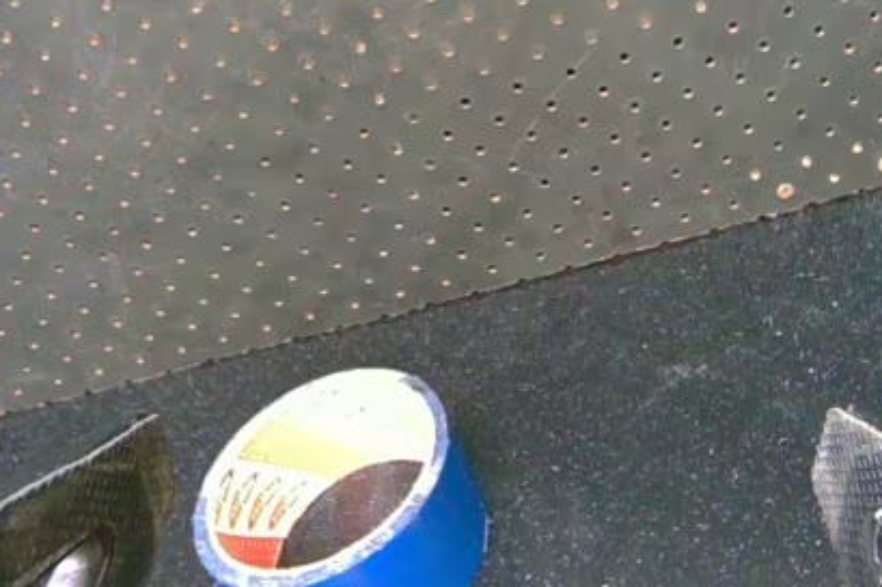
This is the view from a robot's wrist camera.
gripper tip distance to the blue tape roll = 0.143 m
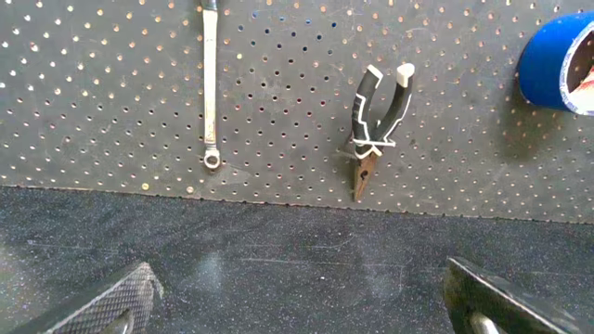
gripper tip distance to the blue tape roll = 0.335 m
